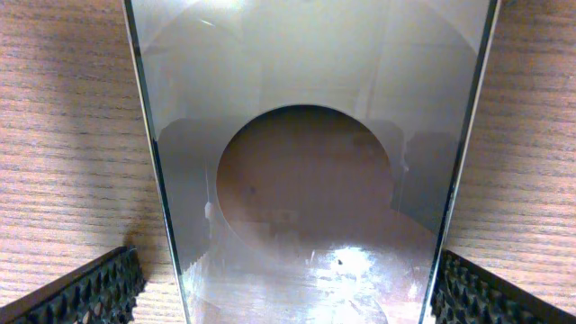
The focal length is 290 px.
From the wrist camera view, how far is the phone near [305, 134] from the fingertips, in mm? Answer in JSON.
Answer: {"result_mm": 47}
